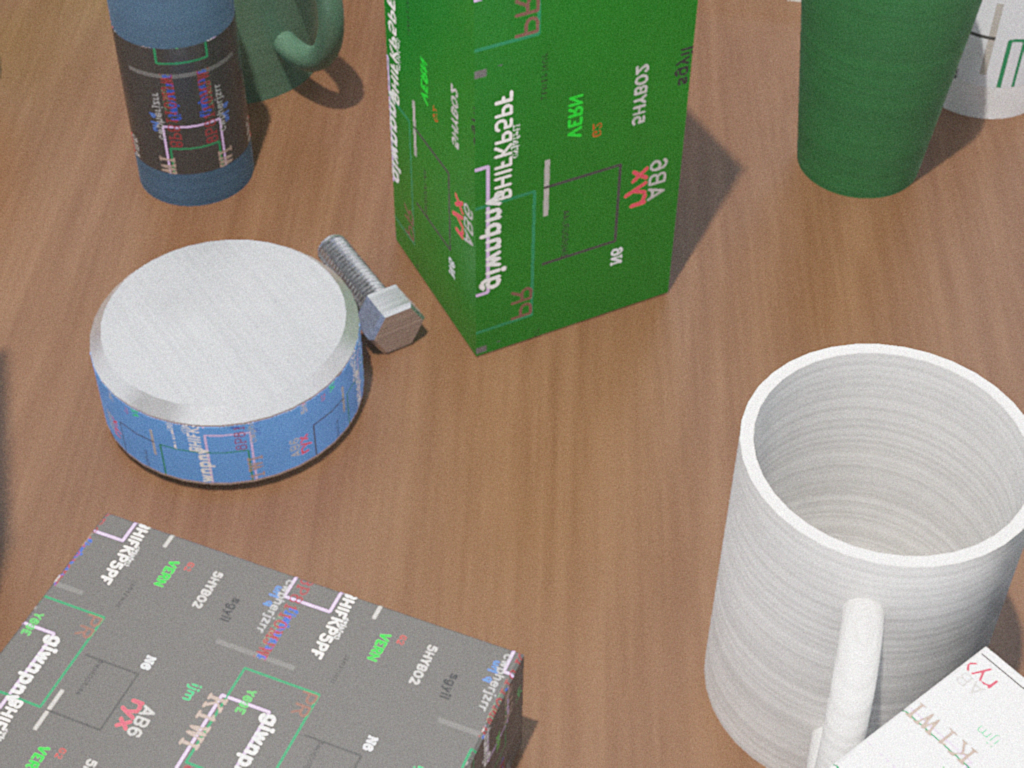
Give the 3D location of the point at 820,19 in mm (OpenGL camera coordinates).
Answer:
(107, 127, -587)

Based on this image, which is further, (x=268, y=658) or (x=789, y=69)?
(x=789, y=69)

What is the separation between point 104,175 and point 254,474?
0.174 m

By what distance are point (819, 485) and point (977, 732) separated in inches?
4.29

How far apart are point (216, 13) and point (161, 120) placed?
0.046 m

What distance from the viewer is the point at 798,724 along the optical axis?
44.0 cm

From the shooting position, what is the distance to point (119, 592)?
446 millimetres

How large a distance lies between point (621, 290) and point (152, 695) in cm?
23.3

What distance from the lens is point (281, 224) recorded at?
24.41 inches

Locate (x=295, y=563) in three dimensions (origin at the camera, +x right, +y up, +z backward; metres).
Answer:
(-0.065, -0.054, -0.508)

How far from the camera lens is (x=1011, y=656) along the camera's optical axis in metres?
0.487

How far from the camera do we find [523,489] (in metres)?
0.530

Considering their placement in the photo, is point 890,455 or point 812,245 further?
point 812,245

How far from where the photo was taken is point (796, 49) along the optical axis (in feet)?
2.308

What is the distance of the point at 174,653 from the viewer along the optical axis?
0.432 meters

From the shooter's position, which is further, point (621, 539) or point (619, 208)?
point (619, 208)

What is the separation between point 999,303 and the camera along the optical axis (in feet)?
1.949
